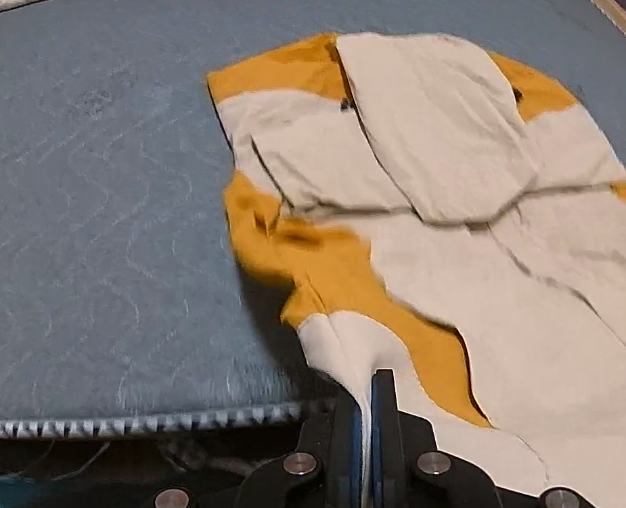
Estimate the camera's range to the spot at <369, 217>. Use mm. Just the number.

446

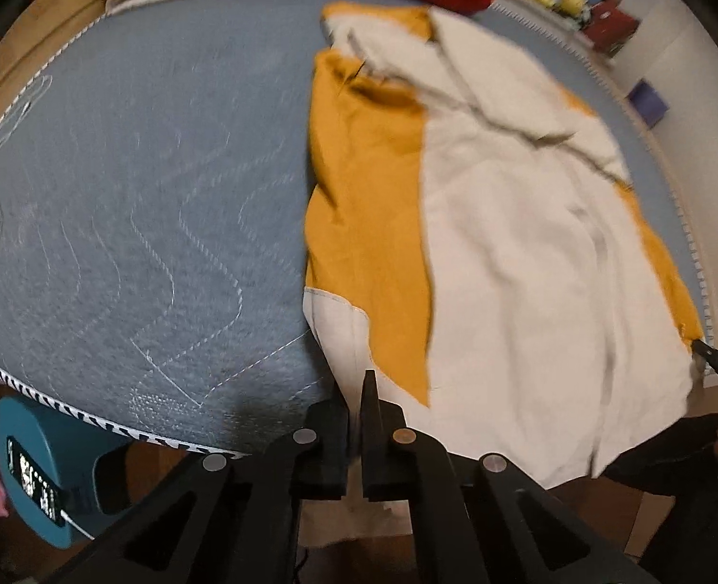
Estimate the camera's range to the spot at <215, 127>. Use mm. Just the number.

260

